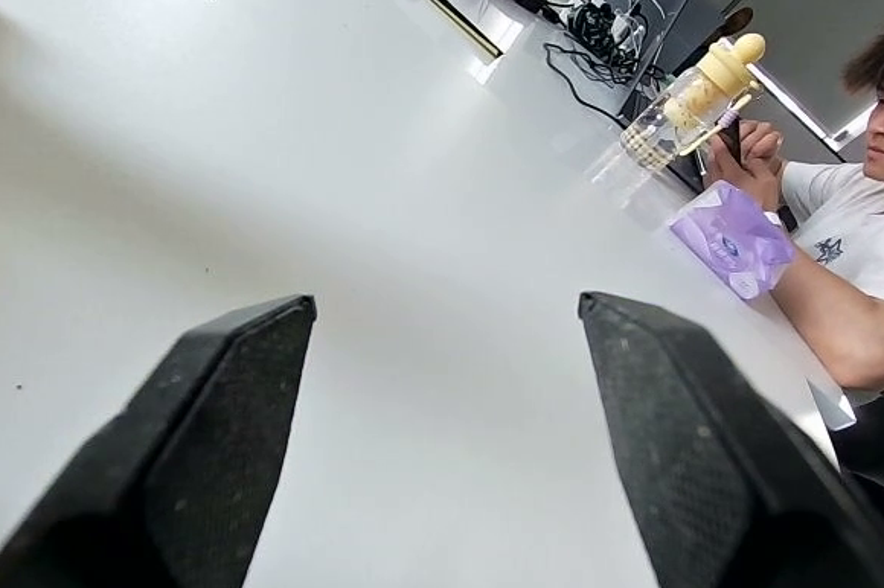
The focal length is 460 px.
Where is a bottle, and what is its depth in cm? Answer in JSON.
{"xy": [680, 116], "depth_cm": 59.3}
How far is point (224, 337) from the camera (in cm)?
7.0
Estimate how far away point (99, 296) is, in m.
0.139
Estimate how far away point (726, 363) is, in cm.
6.4
